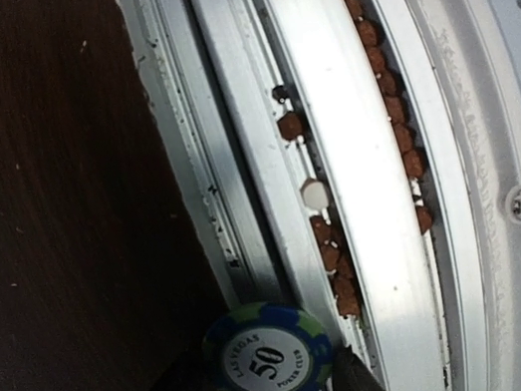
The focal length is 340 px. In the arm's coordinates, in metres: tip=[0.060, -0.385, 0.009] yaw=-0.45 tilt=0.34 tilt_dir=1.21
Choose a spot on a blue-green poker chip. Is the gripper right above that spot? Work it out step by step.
Blue-green poker chip: at (267, 351)
Spot straight below the gripper: (267, 368)
Error right in the picture ≈ 0.001 m
Error up in the picture ≈ 0.010 m
Picture right, in the arm's axes = (cos(yaw), sin(yaw)) = (cos(-0.45), sin(-0.45)) = (0.900, -0.435)
Picture up, in the arm's axes = (-sin(yaw), cos(yaw)) = (0.435, 0.900)
Move = error right · picture right + error up · picture up = 0.001 · (0.900, -0.435) + 0.010 · (0.435, 0.900) = (0.005, 0.009) m
Goal = tip + move = (0.060, -0.385) + (0.005, 0.009) = (0.065, -0.376) m
Length of the move = √(0.005² + 0.009²) = 0.010 m
Lined up (within 0.02 m)? 0.010 < 0.02, so yes
